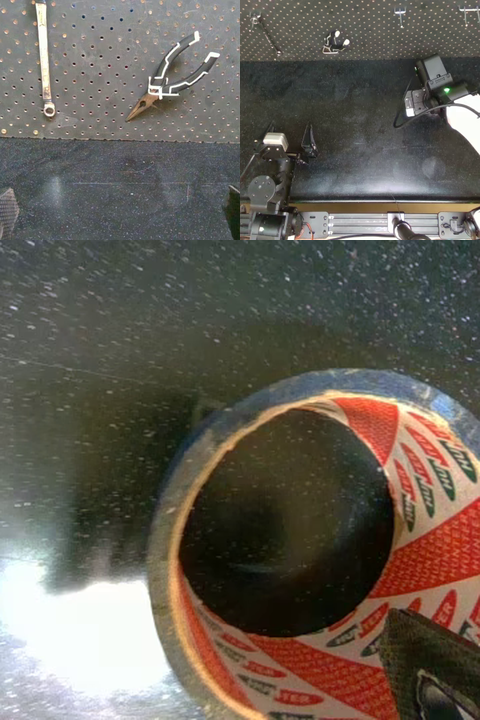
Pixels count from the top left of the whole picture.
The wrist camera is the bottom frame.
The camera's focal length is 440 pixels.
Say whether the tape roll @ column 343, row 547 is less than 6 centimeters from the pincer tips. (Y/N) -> N
